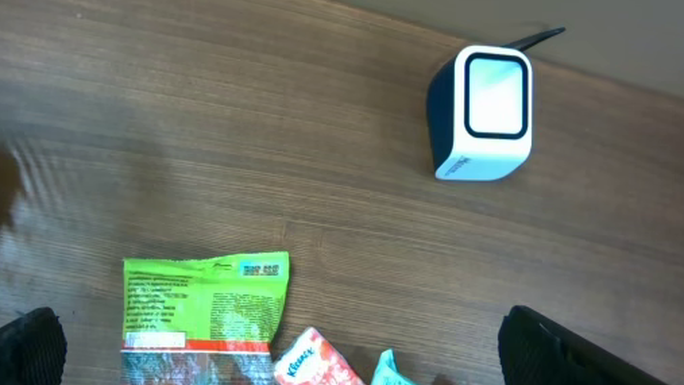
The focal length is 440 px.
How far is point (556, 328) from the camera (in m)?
0.078
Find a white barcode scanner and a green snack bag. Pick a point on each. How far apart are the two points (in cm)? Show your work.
White barcode scanner: pixel (479, 93), depth ≈ 42.9 cm
Green snack bag: pixel (204, 304), depth ≈ 36.3 cm
Difference across the image ≈ 31.9 cm
Depth difference = 42.9 - 36.3 = 6.6 cm
Total distance = √(difference across the image² + depth difference²) = √(31.9² + 6.6²) = 32.6 cm
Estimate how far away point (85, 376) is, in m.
0.353
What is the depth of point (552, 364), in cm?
7.6
